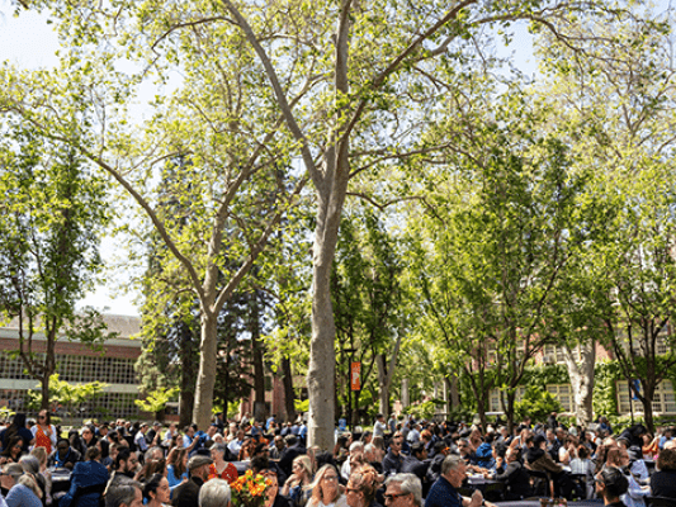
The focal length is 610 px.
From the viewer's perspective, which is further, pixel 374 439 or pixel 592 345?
pixel 592 345

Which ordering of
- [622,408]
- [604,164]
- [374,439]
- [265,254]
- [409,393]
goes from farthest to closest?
[409,393] → [622,408] → [604,164] → [265,254] → [374,439]

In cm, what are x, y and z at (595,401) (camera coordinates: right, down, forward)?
(1678, 968, 4092)

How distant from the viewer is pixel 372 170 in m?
17.5

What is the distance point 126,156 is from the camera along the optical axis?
1814 cm

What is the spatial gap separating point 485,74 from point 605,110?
20.6m

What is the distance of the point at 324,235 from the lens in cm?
1378

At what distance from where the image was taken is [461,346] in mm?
23925

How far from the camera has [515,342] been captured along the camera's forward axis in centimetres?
2172

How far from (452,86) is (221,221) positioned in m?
8.62

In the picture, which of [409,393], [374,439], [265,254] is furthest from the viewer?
[409,393]

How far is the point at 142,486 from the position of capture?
23.6 ft

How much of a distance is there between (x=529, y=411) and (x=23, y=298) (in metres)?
32.3

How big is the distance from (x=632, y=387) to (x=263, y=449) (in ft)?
72.4

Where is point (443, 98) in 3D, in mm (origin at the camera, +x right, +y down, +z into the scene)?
(2592, -3851, 15454)

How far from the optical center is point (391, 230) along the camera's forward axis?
34.5 m

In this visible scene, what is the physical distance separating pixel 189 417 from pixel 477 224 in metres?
26.1

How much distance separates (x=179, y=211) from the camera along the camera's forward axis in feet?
68.0

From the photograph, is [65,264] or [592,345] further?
[592,345]

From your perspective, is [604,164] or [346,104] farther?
[604,164]

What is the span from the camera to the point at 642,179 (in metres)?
26.1

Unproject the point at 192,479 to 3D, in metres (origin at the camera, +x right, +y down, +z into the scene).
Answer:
(-1.78, 2.76, 7.30)

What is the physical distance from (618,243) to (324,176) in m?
15.9
